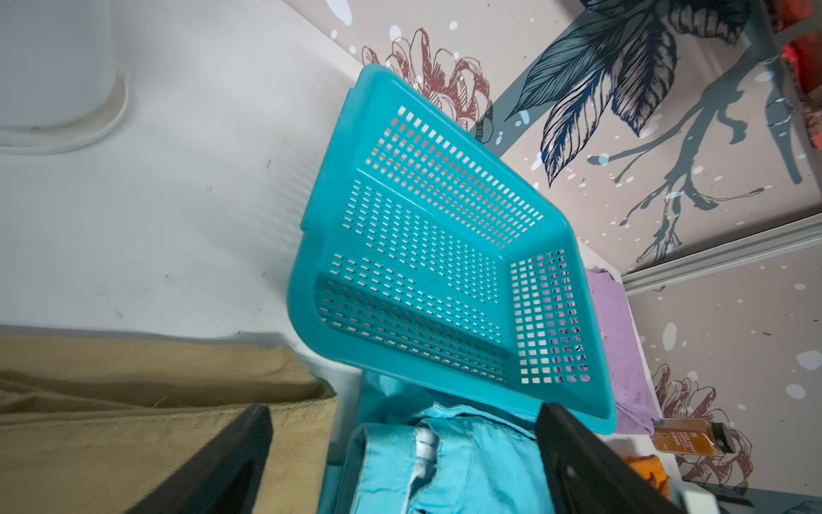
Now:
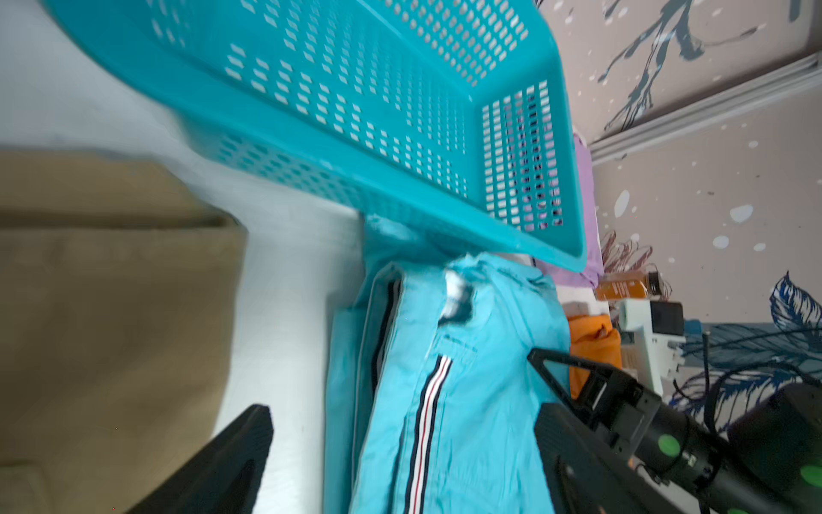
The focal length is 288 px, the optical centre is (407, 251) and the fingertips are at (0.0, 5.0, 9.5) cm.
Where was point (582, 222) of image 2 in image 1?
[609, 381]
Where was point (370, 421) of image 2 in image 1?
out of view
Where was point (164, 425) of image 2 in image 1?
out of view
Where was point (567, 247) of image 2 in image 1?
[595, 408]
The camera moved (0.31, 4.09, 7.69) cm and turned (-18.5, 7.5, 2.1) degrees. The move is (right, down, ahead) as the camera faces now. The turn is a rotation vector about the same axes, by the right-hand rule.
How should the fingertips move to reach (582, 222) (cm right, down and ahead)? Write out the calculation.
Same point in image 1: (609, 381)
Lens distortion: small, but non-square pixels can throw off triangulation
Depth by eye ≈ 26.8 cm
Right of the camera ≈ 16.4 cm
Down from the camera ≈ -2.5 cm
Offset = (right, down, depth) - fingertips = (16.4, -2.5, 26.8) - (0.0, 5.0, 9.5) = (16.4, -7.5, 17.3) cm
Would the fingertips close on that exact spot? no
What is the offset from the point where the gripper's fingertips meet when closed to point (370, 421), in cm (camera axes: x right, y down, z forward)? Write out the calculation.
Same point in image 1: out of view, so can't triangulate
Depth by eye ≈ 16.9 cm
Right of the camera ≈ -2.2 cm
Down from the camera ≈ 9.3 cm
Offset = (right, down, depth) - fingertips = (-2.2, 9.3, 16.9) - (0.0, 5.0, 9.5) = (-2.2, 4.3, 7.4) cm
Would the fingertips close on that exact spot? no
